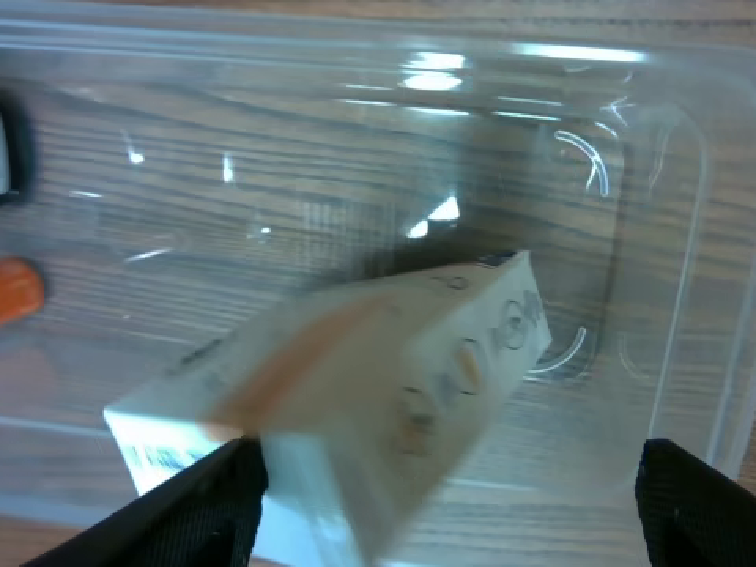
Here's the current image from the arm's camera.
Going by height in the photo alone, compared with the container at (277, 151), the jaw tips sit lower.
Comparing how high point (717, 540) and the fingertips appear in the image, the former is lower.
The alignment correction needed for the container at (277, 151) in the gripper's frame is 7 centimeters to the left and 3 centimeters up.
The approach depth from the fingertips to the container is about 14 centimeters.
